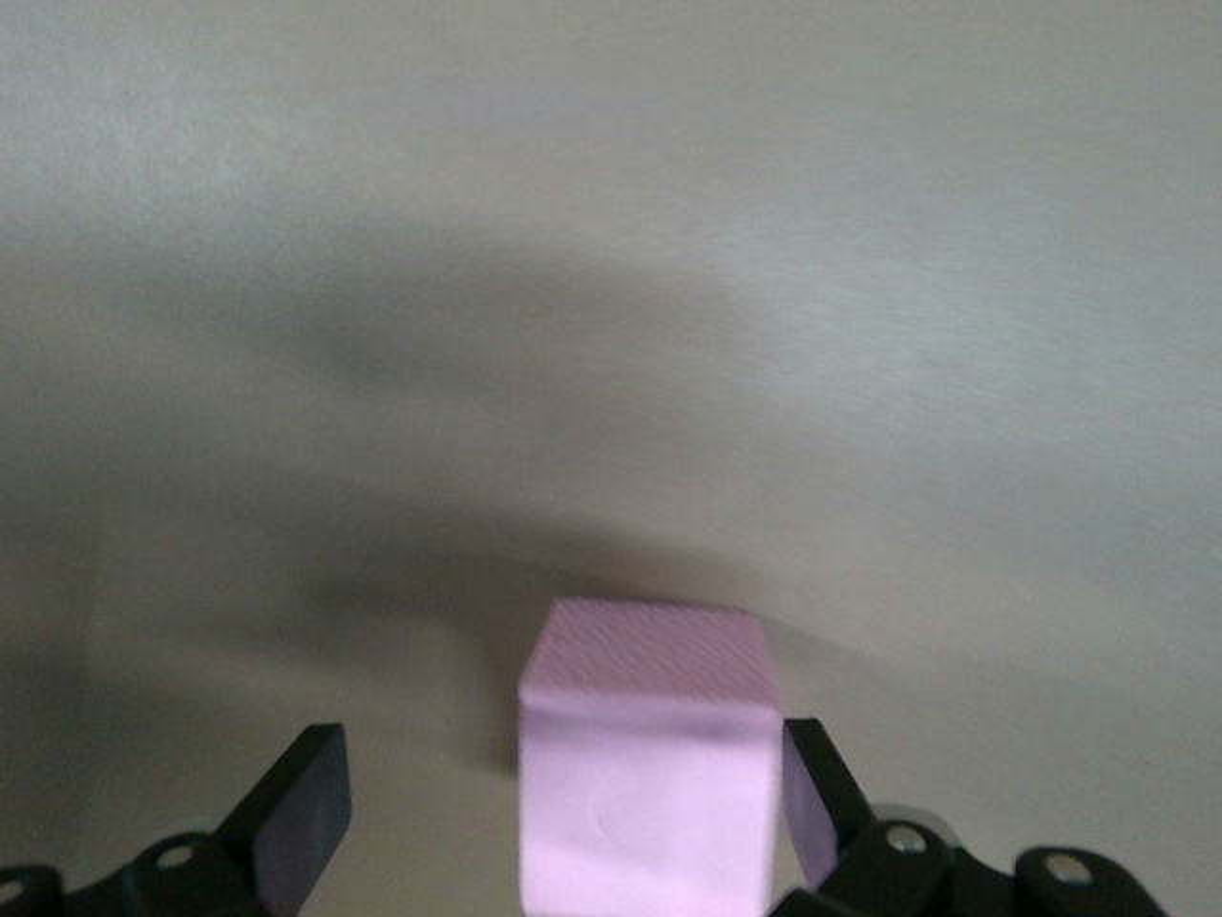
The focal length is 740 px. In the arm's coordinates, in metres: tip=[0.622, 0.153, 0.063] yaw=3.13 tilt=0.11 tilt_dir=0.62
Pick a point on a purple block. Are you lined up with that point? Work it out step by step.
Purple block: pixel (652, 707)
Going straight down, the gripper lands at: (571, 711)
Error right in the image ≈ 0.019 m
Error up in the image ≈ 0.001 m
Image right, in the arm's axes = (cos(yaw), sin(yaw)) = (cos(3.13), sin(3.13)) = (-1.000, 0.012)
Image up, in the arm's axes = (-sin(yaw), cos(yaw)) = (-0.012, -1.000)
Move = error right · image right + error up · image up = 0.019 · (-1.000, 0.012) + 0.001 · (-0.012, -1.000) = (-0.019, -0.001) m
Target = tip + move = (0.622, 0.153) + (-0.019, -0.001) = (0.603, 0.152) m
Length of the move = √((-0.019)² + (-0.001)²) = 0.019 m
Lined up (within 0.02 m)? 0.019 < 0.02, so yes
